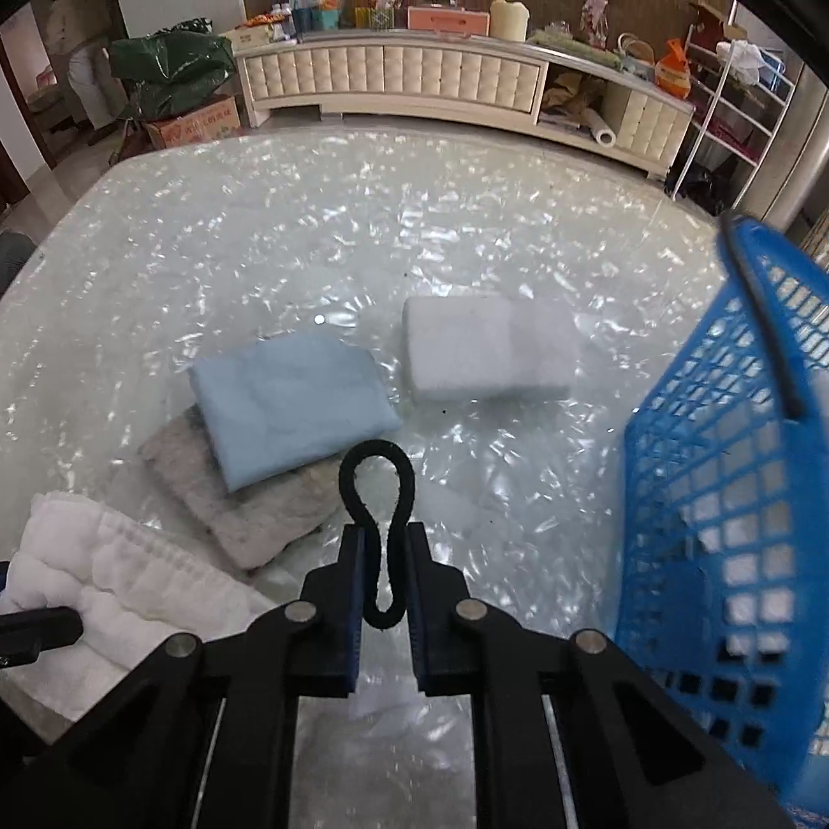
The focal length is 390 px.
The actual distance between the blue basket located at 699,462 and the white cloth located at 469,346 is close to 11.4 centimeters.
The real width of the light blue cloth located at 282,404 is roughly 8.4 centimeters.
Of the blue basket located at 699,462 and the white cloth located at 469,346, the lower depth value goes to the blue basket.
Going straight from the light blue cloth located at 282,404 to the grey cloth located at 253,522 covers 5.3 centimeters.
